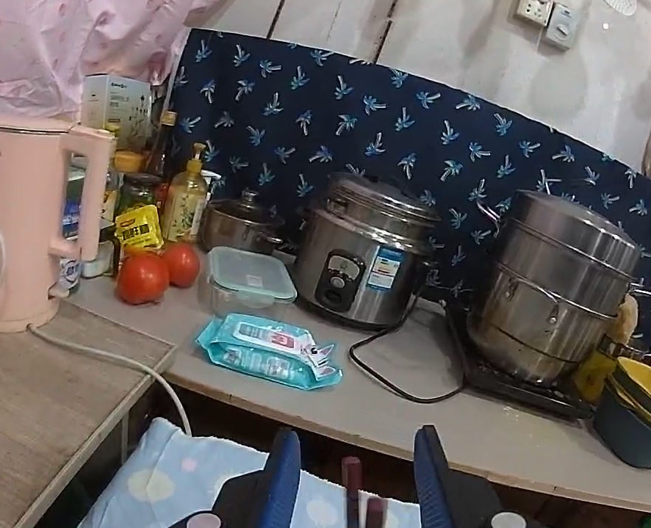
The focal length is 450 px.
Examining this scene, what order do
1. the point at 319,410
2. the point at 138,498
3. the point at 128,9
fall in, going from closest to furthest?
the point at 138,498, the point at 319,410, the point at 128,9

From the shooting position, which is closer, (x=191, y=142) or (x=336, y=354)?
(x=336, y=354)

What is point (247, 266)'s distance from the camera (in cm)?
78.9

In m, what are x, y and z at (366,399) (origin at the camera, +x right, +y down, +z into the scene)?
(0.057, 0.191, 0.617)

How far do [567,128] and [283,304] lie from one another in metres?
0.90

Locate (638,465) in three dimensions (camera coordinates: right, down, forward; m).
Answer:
(0.582, 0.360, 0.627)

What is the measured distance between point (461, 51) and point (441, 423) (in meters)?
0.91

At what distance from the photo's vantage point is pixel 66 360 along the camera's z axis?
440 millimetres

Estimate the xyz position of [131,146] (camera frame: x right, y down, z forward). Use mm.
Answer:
(-451, -283, 966)

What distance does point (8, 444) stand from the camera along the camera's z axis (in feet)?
0.98

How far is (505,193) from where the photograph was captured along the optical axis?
39.54 inches

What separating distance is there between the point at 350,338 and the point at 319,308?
7.9cm

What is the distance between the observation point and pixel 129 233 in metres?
0.81

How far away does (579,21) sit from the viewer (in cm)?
97.0

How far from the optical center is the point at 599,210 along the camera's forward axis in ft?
3.22

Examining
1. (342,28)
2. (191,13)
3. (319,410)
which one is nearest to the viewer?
(319,410)

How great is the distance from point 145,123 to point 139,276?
1.744 feet

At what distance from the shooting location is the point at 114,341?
0.51 metres

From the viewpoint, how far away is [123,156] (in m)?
0.89

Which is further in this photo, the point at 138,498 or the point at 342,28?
the point at 342,28

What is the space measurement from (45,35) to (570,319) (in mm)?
983

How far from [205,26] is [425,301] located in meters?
0.94

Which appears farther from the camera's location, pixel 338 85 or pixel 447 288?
pixel 447 288
